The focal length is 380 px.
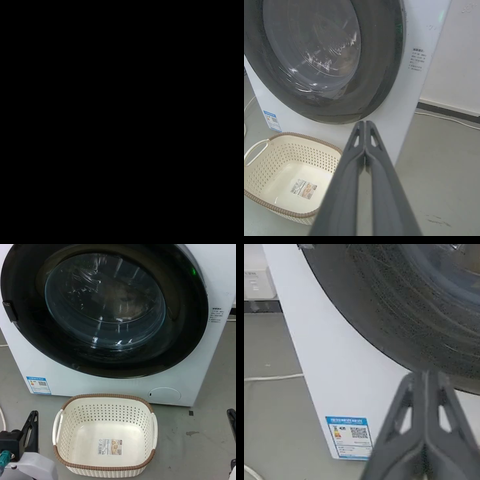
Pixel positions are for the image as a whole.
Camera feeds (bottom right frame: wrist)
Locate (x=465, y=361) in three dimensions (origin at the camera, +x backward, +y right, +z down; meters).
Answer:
(-0.452, 0.125, 0.000)

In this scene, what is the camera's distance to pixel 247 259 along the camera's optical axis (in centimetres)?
117.6

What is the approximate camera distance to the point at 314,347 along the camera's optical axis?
551 mm

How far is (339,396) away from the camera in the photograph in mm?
603

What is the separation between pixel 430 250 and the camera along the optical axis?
1.459 ft

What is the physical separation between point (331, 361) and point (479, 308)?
0.22 m

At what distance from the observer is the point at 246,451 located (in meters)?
0.82

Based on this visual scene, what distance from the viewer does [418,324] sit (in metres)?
0.45

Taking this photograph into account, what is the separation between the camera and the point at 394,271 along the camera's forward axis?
43.3 centimetres

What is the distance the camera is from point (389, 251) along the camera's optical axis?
0.43 metres

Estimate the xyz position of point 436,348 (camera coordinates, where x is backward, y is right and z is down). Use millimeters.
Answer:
(-456, 90, -16)

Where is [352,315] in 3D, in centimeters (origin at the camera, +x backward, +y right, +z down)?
(-46.2, -0.9, -5.5)

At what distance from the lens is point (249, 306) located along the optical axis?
128.5 cm
